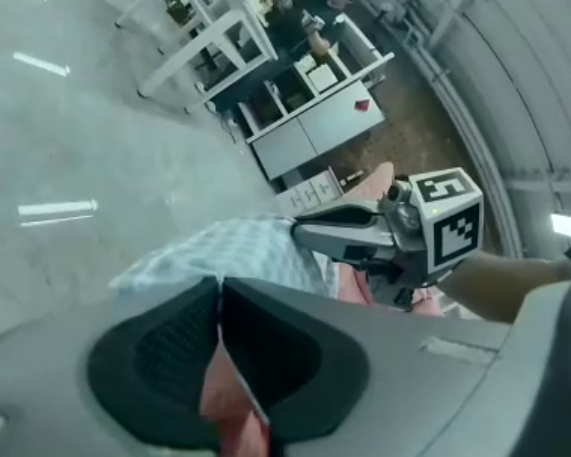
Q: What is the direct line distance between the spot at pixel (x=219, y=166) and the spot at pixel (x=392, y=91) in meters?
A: Between the spot at pixel (x=219, y=166) and the spot at pixel (x=392, y=91), the distance is 2.59 meters.
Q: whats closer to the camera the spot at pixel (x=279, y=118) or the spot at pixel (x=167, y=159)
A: Of the spot at pixel (x=279, y=118) and the spot at pixel (x=167, y=159), the one in front from the camera's view is the spot at pixel (x=167, y=159).
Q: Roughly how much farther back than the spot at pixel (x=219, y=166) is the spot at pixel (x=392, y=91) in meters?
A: From the camera, the spot at pixel (x=392, y=91) is more distant than the spot at pixel (x=219, y=166) by 1.11 meters.
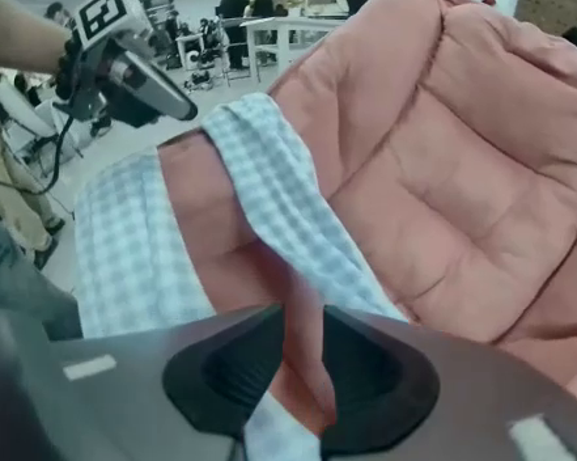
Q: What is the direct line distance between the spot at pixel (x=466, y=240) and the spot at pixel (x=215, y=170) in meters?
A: Between the spot at pixel (x=466, y=240) and the spot at pixel (x=215, y=170), the distance is 0.35 meters.
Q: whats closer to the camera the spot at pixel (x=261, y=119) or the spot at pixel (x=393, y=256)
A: Of the spot at pixel (x=261, y=119) and the spot at pixel (x=393, y=256), the one in front from the camera's view is the spot at pixel (x=261, y=119).
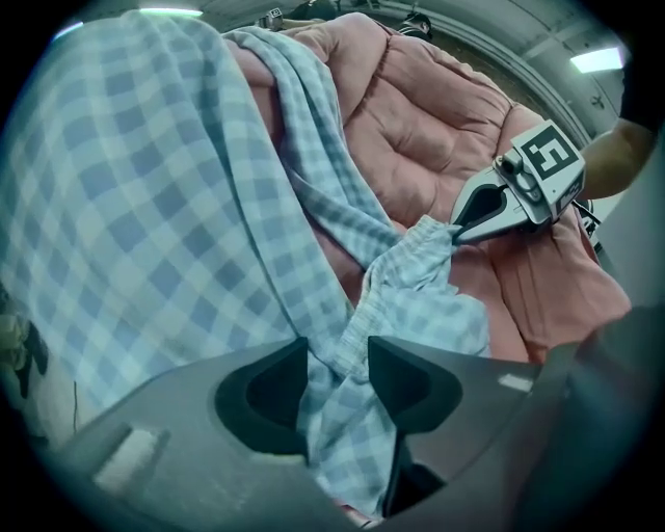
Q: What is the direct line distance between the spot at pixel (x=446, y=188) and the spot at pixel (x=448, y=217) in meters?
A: Between the spot at pixel (x=446, y=188) and the spot at pixel (x=448, y=217), the distance is 0.06 meters.
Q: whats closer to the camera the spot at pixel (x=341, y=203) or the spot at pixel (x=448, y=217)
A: Of the spot at pixel (x=341, y=203) and the spot at pixel (x=448, y=217), the one in front from the camera's view is the spot at pixel (x=341, y=203).
